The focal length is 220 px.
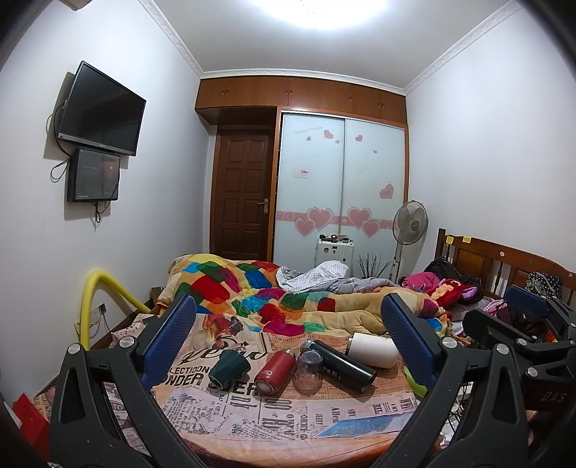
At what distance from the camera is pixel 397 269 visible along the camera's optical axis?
215.2 cm

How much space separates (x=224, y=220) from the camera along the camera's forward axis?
2990 mm

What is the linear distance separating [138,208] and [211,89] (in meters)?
1.68

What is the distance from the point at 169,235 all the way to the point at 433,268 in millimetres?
2381

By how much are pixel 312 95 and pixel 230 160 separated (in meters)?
1.40

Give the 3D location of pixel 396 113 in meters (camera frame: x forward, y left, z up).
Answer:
(2.156, -1.296, 1.422)

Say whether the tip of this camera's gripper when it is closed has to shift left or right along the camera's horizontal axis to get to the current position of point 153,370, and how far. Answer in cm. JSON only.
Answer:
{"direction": "left", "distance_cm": 5.3}

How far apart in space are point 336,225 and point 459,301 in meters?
1.55

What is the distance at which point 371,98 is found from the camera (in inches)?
84.08

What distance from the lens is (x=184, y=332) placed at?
0.309ft

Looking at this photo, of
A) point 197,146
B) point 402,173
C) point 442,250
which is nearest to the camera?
point 442,250

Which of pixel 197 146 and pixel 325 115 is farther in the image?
pixel 197 146

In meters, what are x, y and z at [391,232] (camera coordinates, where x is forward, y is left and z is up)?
(2.340, -1.168, -0.004)

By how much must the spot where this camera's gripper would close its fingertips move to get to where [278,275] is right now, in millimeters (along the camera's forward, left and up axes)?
(1148, 57, -221)

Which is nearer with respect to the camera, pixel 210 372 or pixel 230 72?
pixel 210 372

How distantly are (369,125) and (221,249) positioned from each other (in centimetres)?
251.5

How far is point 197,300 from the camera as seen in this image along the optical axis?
833 millimetres

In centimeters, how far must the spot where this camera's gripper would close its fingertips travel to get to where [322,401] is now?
42.3

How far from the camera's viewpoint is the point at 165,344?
0.08 metres

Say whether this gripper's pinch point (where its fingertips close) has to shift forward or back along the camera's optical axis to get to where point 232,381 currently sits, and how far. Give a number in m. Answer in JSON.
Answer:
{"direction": "forward", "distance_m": 0.274}

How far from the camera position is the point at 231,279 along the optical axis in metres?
1.07

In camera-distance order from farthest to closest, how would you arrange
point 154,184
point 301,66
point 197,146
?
point 197,146 → point 301,66 → point 154,184

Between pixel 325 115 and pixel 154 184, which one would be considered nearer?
pixel 154 184

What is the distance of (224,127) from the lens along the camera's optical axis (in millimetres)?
2819

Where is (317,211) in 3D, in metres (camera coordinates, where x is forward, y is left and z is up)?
(2.350, -0.310, 0.219)

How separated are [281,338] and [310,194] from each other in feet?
5.91

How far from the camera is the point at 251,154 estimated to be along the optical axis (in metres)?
2.87
